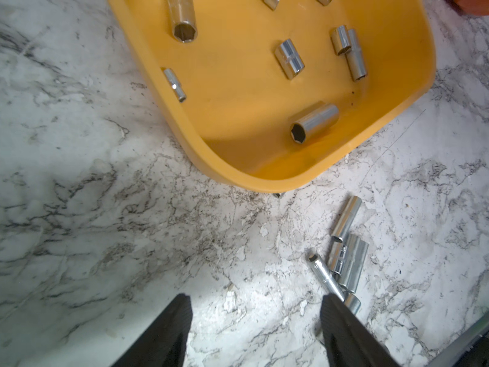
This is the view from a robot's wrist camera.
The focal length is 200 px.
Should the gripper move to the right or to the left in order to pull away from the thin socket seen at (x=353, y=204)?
left
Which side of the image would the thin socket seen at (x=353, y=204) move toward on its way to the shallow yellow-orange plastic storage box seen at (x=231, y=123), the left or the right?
left
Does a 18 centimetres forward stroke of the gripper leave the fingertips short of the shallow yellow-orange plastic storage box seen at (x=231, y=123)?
nope
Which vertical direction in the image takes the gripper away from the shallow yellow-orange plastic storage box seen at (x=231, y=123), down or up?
down
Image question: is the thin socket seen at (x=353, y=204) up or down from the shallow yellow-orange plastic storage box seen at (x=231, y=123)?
down
